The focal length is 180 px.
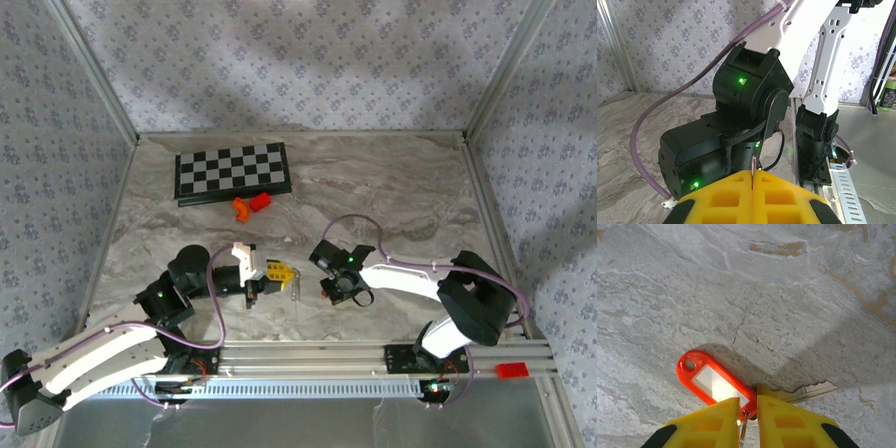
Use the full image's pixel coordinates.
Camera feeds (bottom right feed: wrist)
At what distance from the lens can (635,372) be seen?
3.82 inches

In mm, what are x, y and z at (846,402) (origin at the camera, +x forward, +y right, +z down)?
(97, 53, 36)

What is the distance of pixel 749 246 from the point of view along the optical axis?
78mm

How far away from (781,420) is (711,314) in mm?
55

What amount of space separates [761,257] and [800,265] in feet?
0.057

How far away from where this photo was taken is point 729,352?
9.2 cm

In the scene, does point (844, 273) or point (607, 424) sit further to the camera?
point (607, 424)

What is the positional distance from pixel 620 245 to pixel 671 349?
5.1 cm

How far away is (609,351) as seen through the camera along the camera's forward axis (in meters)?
0.094

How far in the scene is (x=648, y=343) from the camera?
3.62 inches

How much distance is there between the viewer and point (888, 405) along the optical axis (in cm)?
9.7

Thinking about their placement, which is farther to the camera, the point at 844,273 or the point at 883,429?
the point at 883,429

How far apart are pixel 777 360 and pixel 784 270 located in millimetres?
43

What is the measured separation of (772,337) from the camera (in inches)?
3.49

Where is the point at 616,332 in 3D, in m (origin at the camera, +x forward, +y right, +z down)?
(0.091, -0.066, -0.002)

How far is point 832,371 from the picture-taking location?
9.3 centimetres
